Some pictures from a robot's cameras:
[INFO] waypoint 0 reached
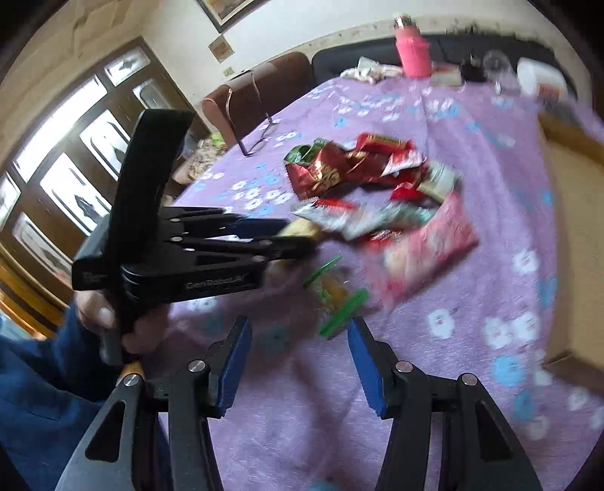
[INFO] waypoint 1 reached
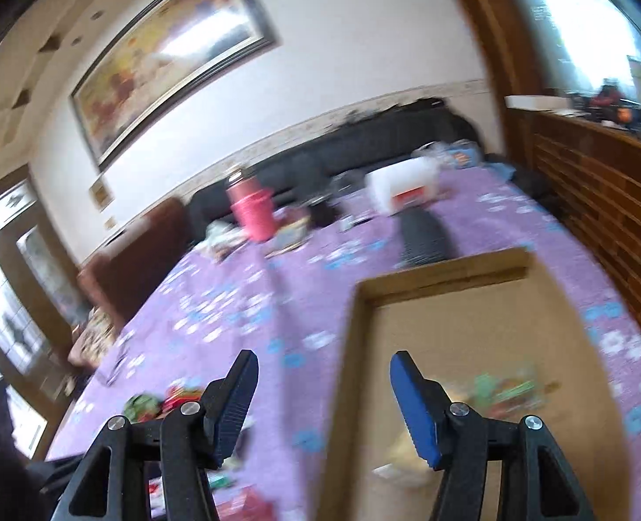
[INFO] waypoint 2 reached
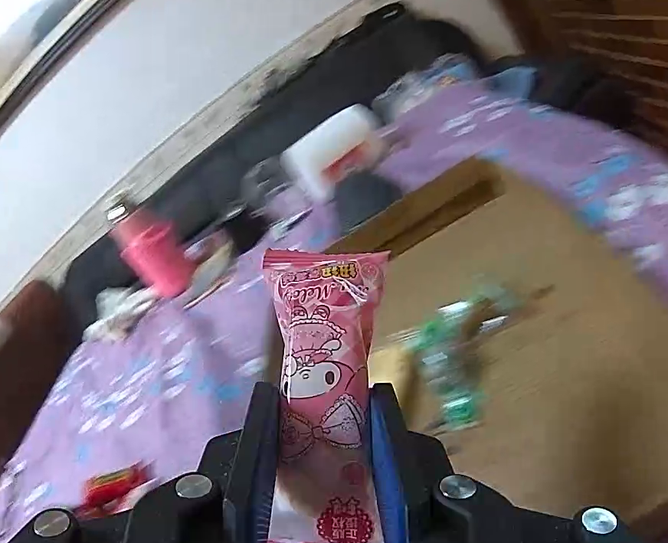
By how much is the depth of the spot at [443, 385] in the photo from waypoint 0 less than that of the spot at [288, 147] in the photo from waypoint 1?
1572 mm.
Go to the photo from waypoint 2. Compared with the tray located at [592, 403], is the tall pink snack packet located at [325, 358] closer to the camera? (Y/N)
Y.
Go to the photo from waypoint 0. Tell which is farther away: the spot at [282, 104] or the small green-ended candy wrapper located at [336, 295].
The spot at [282, 104].
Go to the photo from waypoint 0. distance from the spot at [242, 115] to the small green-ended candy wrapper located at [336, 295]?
1507 mm.
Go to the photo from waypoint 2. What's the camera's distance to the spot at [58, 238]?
1881 mm.
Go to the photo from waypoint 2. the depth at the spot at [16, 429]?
1355 mm.
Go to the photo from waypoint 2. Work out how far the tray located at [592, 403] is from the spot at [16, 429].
1799 mm.
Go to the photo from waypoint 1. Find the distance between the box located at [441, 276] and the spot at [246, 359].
230 mm.
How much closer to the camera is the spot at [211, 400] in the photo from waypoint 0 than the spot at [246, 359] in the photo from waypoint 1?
44 mm.
